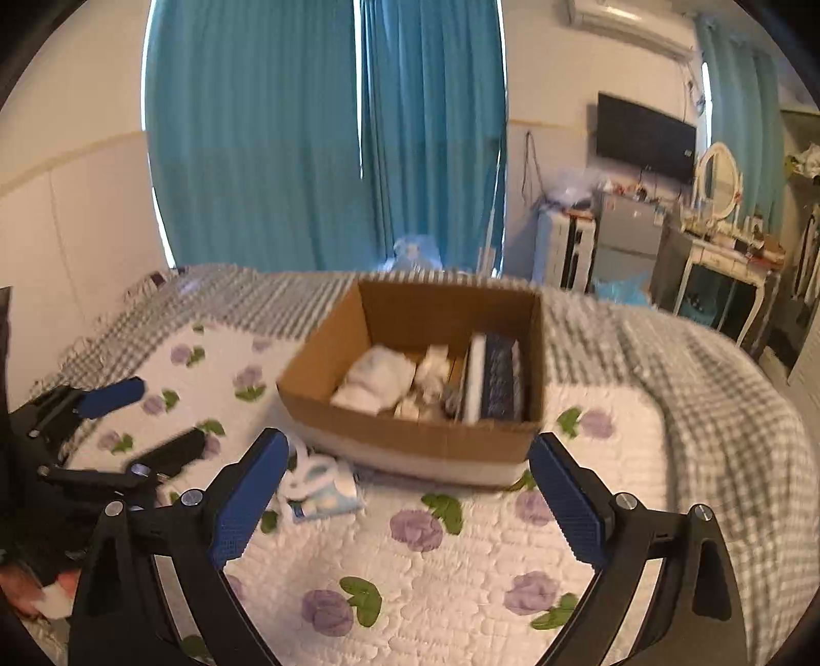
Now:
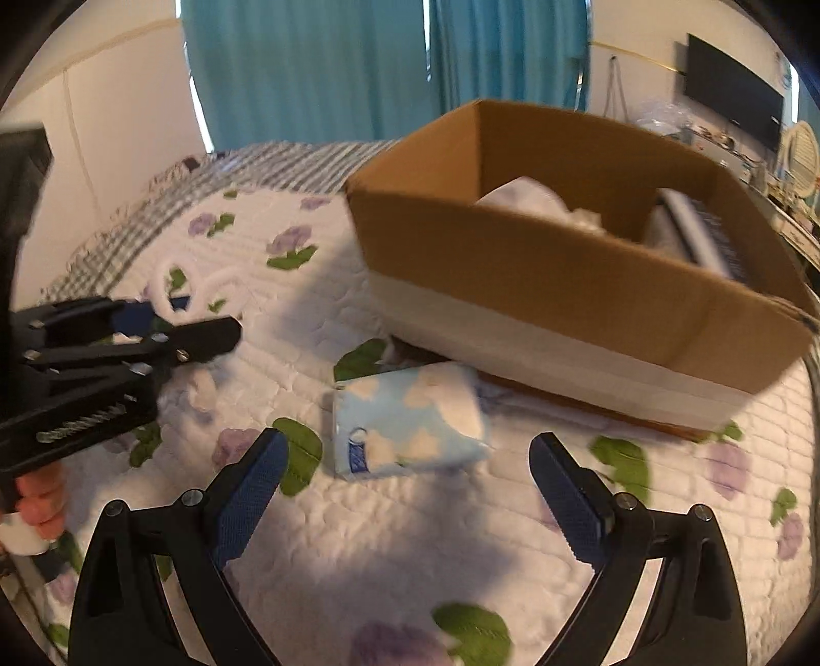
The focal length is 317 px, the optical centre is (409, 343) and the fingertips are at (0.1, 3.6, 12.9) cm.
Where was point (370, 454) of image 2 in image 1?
[304, 507]
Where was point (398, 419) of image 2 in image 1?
[316, 490]
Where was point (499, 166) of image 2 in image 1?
[378, 324]
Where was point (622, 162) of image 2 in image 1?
[459, 310]
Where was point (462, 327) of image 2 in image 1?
[342, 445]
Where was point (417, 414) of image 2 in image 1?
[325, 487]
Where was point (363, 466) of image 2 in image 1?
[301, 513]
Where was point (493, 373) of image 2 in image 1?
[363, 465]
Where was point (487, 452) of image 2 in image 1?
[363, 504]
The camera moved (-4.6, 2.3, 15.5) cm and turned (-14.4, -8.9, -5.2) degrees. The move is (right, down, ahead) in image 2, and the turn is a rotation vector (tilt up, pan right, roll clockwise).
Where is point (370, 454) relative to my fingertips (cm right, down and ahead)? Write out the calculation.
In image 1: (304, 507)
Lens distortion: too large to triangulate
Estimated depth ≈ 13.8 cm
Right of the camera ≈ -1.8 cm
Down from the camera ≈ 5.0 cm
Offset = (right, down, depth) − fingertips = (-1.8, 5.0, 13.8) − (0.1, 3.6, 12.9) = (-1.9, 1.4, 0.9) cm
Between the fingers? maybe
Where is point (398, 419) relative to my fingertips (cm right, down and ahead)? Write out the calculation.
In image 1: (316, 490)
Lens distortion: too large to triangulate
Estimated depth ≈ 14.3 cm
Right of the camera = (x − centre x) × depth / focal length = (398 − 409) × 14.3 / 317 = -0.5 cm
Down from the camera = (y − centre y) × depth / focal length = (419 − 343) × 14.3 / 317 = 3.4 cm
Offset = (right, down, depth) − fingertips = (-0.5, 3.4, 14.3) − (0.1, 3.6, 12.9) = (-0.6, -0.2, 1.4) cm
Between the fingers? maybe
